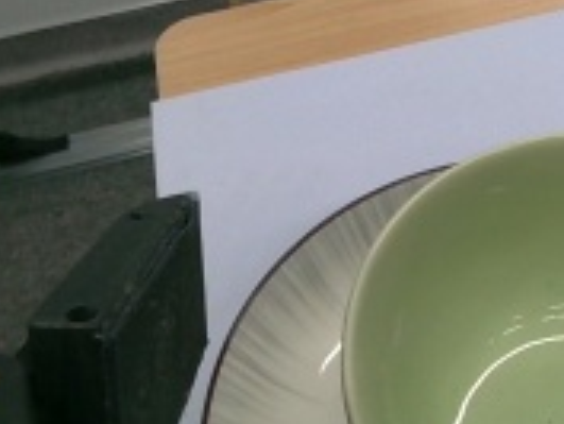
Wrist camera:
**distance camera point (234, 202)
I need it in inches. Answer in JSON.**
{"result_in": 10.6}

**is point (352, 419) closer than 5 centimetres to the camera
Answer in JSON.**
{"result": false}

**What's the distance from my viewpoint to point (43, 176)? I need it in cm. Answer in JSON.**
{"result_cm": 121.2}

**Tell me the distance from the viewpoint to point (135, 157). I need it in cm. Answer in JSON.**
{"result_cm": 120.8}

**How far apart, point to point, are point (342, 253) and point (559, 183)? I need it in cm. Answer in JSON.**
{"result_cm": 7.2}

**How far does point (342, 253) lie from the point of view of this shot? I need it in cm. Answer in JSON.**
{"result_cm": 21.7}

